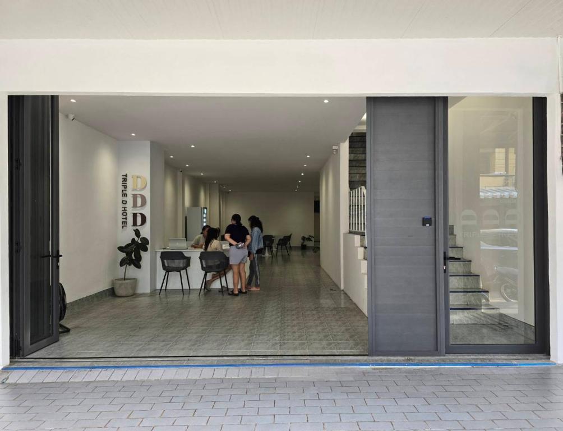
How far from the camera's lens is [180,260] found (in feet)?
26.6

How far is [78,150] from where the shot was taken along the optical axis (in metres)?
6.78

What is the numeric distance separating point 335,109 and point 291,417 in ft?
14.6

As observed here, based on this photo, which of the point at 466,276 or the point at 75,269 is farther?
the point at 75,269

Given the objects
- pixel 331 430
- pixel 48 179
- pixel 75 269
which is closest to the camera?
pixel 331 430

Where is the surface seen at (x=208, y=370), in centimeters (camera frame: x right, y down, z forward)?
(-70, 149, 388)

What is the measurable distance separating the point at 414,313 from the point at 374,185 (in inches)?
55.0

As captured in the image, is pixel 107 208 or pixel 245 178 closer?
pixel 107 208

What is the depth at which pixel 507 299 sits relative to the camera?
4.32m

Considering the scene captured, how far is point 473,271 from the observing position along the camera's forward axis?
14.2 ft

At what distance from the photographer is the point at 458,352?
4184 mm

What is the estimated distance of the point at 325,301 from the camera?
7.25 meters

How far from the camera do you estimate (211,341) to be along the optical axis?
479 centimetres

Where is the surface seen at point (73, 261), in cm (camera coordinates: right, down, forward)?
(-341, 76, 661)

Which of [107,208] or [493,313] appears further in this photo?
[107,208]

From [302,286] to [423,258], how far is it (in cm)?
509

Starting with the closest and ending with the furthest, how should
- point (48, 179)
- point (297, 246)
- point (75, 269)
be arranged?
1. point (48, 179)
2. point (75, 269)
3. point (297, 246)

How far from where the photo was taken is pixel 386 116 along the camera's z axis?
425cm

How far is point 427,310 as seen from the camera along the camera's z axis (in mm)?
4180

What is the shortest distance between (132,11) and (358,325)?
4.44m

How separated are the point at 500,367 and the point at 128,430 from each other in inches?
135

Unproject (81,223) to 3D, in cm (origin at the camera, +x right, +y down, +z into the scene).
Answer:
(-342, 13, 687)

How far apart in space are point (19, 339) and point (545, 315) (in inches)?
214
